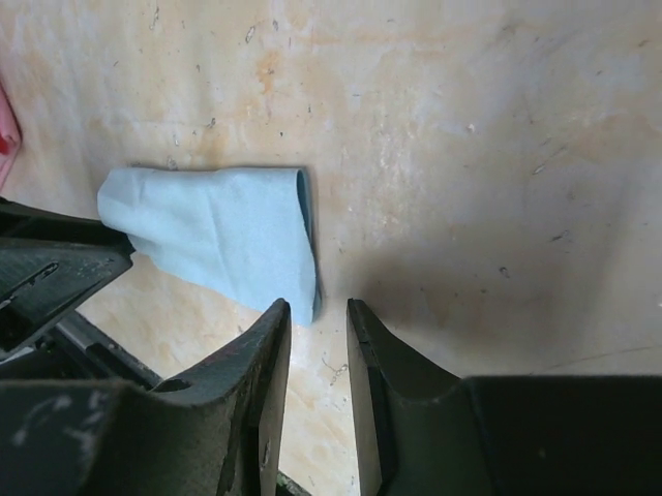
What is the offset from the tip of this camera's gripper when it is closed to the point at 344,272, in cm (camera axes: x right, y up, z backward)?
(0.9, 1.2, -0.2)

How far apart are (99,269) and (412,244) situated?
0.584 ft

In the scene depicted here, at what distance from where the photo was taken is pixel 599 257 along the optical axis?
9.7 centimetres

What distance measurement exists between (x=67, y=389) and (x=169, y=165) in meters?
0.189

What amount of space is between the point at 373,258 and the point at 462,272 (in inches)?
1.25

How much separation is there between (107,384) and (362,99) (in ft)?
0.365

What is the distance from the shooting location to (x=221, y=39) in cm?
15.4

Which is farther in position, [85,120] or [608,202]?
[85,120]

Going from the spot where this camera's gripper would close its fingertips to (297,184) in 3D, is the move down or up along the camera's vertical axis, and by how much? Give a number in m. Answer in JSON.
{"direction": "up", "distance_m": 0.045}

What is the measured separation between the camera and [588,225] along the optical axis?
0.097 metres

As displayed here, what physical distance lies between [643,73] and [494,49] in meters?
0.031

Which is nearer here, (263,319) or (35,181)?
(263,319)

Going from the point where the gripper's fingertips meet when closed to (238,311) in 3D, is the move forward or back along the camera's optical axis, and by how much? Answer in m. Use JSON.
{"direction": "forward", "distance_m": 0.057}

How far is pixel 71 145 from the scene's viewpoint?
273mm

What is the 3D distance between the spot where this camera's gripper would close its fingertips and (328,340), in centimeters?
2.6

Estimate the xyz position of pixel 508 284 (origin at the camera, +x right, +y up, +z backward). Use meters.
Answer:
(0.050, -0.009, -0.113)

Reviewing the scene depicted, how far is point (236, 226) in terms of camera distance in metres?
0.174

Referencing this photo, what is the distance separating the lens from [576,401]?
0.033 m

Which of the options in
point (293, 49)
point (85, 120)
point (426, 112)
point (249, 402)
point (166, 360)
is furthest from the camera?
point (166, 360)

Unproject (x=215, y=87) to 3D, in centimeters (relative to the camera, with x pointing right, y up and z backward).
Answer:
(-4.7, 6.7, -16.4)

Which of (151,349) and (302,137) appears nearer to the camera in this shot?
(302,137)

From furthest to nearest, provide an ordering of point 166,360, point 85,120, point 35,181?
point 35,181 → point 166,360 → point 85,120

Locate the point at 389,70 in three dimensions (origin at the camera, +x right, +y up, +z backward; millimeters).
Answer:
(17, 52, -116)

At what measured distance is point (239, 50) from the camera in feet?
0.492

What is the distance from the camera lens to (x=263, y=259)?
175mm

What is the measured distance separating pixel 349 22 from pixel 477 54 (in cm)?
4.1

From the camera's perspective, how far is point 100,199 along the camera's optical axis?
22.1cm
